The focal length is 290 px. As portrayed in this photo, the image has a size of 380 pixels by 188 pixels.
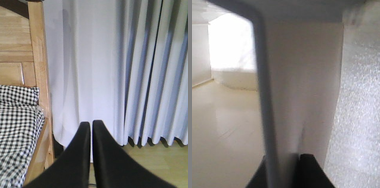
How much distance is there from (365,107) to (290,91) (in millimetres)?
728

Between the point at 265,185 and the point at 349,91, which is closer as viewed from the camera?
the point at 265,185

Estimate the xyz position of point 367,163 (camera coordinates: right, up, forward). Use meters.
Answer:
(0.219, -0.188, 0.788)

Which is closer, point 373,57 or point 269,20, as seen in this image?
point 269,20

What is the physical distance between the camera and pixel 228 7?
6.4 centimetres

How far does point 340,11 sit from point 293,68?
2.444ft

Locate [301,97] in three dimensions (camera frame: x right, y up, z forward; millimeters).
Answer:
(6, -1, 109)

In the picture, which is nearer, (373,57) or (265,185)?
(265,185)

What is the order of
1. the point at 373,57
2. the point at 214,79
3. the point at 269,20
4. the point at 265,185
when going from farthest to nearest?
the point at 373,57 > the point at 214,79 > the point at 265,185 > the point at 269,20

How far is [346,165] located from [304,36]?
0.744 m

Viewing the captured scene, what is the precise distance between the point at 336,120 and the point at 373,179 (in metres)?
0.186

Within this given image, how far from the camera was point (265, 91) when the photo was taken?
2.64 inches

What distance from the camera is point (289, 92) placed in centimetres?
8.6

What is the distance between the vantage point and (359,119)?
2.587 feet

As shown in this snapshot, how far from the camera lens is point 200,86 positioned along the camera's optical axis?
43.3cm

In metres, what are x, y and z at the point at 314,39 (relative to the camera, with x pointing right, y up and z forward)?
(0.012, 0.024, 0.129)

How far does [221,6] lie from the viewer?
0.065m

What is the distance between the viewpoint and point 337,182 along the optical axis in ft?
2.637

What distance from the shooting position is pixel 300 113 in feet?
0.367

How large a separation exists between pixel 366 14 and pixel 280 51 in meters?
0.762

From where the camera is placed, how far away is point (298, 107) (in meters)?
0.105

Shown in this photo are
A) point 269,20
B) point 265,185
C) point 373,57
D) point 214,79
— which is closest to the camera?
point 269,20

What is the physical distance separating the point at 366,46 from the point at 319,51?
0.669 metres
